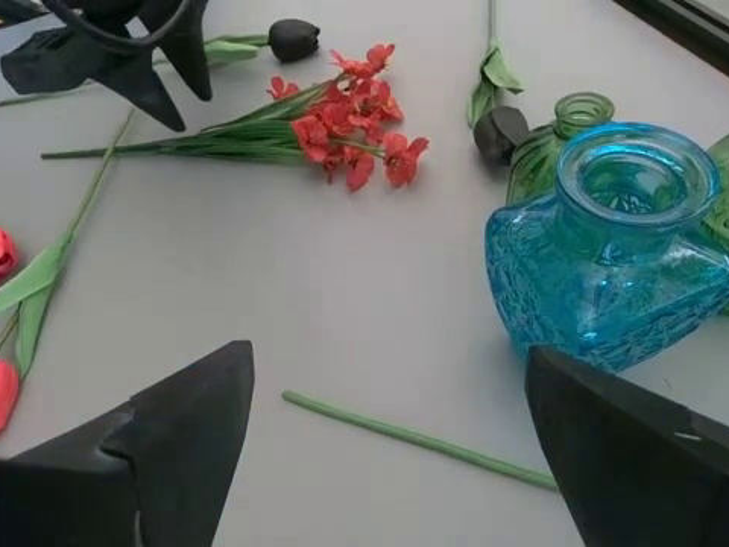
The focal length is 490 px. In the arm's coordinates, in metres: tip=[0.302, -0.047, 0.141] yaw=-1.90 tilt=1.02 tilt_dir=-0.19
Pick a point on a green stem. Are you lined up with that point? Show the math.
Green stem: pixel (418, 439)
Going straight down, the gripper lands at: (445, 507)
Error right in the picture ≈ -0.010 m
Error up in the picture ≈ 0.032 m
Picture right, in the arm's axes = (cos(yaw), sin(yaw)) = (cos(-1.90), sin(-1.90)) = (-0.323, -0.946)
Picture up, in the arm's axes = (-sin(yaw), cos(yaw)) = (0.946, -0.323)
Move = error right × picture right + error up × picture up = -0.010 × (-0.323, -0.946) + 0.032 × (0.946, -0.323) = (0.034, -0.001) m
Target = tip + move = (0.302, -0.047) + (0.034, -0.001) = (0.336, -0.048) m
Distance to move = √(0.034² + (-0.001)²) = 0.034 m
Lined up (within 0.02 m)? 0.034 ≥ 0.02, so no
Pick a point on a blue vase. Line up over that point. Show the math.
Blue vase: pixel (611, 278)
Going straight down, the gripper lands at: (445, 507)
Error right in the picture ≈ 0.067 m
Error up in the picture ≈ 0.047 m
Picture right, in the arm's axes = (cos(yaw), sin(yaw)) = (cos(-1.90), sin(-1.90)) = (-0.323, -0.946)
Picture up, in the arm's axes = (-sin(yaw), cos(yaw)) = (0.946, -0.323)
Move = error right × picture right + error up × picture up = 0.067 × (-0.323, -0.946) + 0.047 × (0.946, -0.323) = (0.023, -0.079) m
Target = tip + move = (0.302, -0.047) + (0.023, -0.079) = (0.325, -0.126) m
Distance to move = √(0.023² + (-0.079)²) = 0.082 m
Already lined up (within 0.02 m)? 0.082 ≥ 0.02, so no
